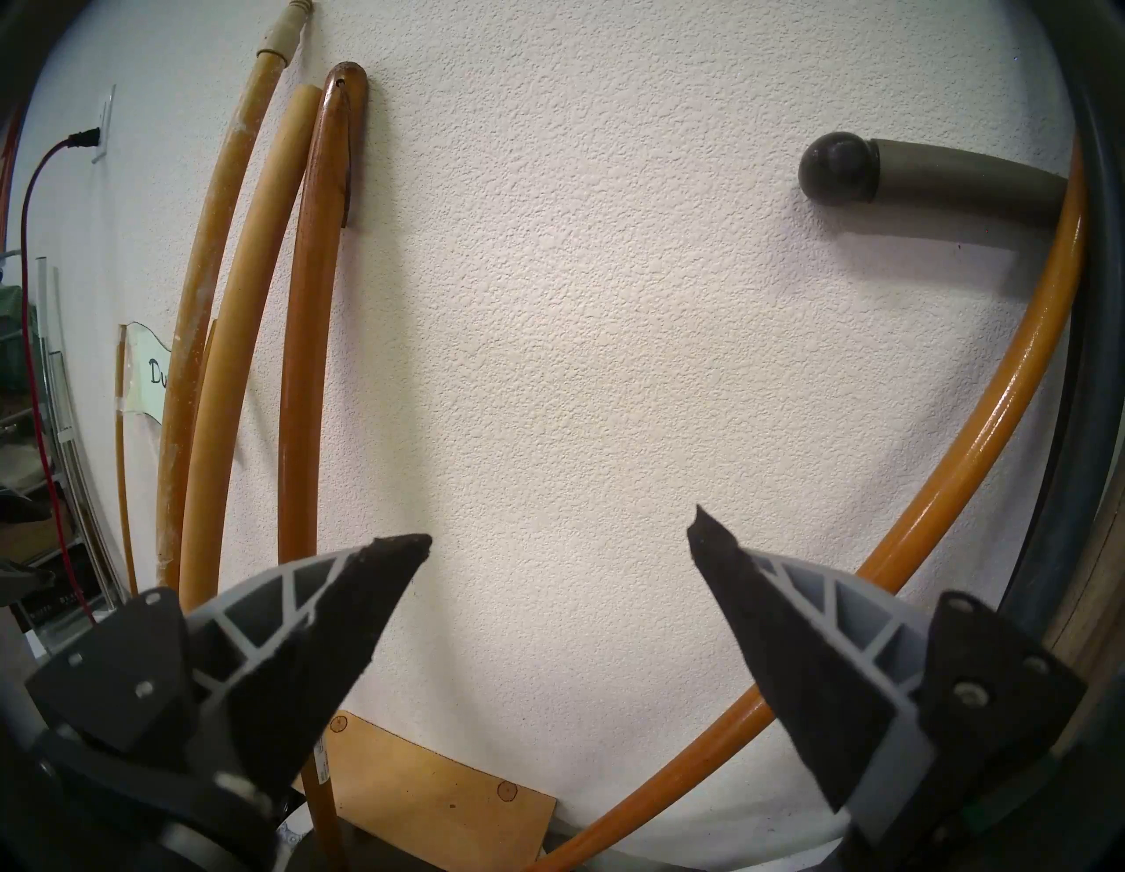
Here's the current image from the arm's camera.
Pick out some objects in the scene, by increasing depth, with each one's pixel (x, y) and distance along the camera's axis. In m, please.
- light wooden stick: [177, 455]; 0.258 m
- light wooden stick: [225, 376]; 0.286 m
- light wooden stick: [323, 212]; 0.295 m
- wooden board: [452, 816]; 0.482 m
- paper sign: [147, 359]; 0.486 m

